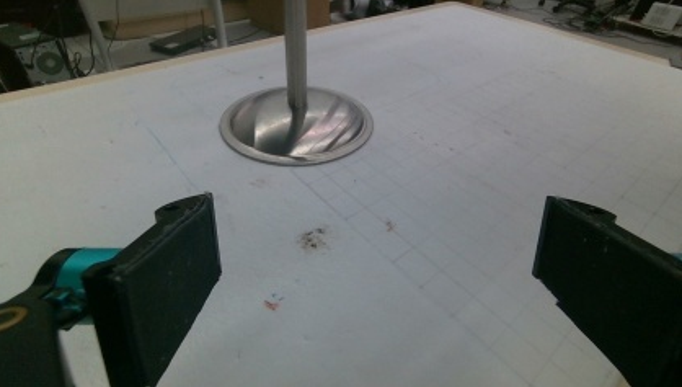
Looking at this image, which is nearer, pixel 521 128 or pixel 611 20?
pixel 521 128

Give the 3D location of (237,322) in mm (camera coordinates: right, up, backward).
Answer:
(-57, -71, -194)

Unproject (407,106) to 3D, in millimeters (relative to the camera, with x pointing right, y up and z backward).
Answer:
(72, 95, -388)

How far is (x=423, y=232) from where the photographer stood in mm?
249

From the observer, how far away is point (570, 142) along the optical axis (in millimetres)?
349

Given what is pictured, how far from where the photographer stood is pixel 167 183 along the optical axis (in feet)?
0.907

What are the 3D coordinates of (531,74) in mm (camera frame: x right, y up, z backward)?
(256, 160, -473)

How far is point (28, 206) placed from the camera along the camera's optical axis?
251 mm

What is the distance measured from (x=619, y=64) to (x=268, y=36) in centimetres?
215.0

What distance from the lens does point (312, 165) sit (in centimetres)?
30.1

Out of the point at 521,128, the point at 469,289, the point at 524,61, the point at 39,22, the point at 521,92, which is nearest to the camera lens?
the point at 469,289

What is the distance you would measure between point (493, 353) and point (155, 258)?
18.4 centimetres

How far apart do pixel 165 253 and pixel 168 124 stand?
1.029 feet

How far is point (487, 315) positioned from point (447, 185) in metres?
0.116

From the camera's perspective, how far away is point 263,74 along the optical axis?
43.4 cm

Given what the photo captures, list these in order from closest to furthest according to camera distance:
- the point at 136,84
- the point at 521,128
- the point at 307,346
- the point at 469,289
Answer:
the point at 307,346, the point at 469,289, the point at 521,128, the point at 136,84

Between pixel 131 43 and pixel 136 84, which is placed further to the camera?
pixel 131 43

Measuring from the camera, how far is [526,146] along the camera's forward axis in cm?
34.0

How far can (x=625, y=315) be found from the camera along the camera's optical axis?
6.3cm

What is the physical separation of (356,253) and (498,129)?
0.223 m

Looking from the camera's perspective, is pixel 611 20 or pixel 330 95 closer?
pixel 330 95

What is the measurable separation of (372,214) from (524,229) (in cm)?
11.1

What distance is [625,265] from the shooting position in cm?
6.2
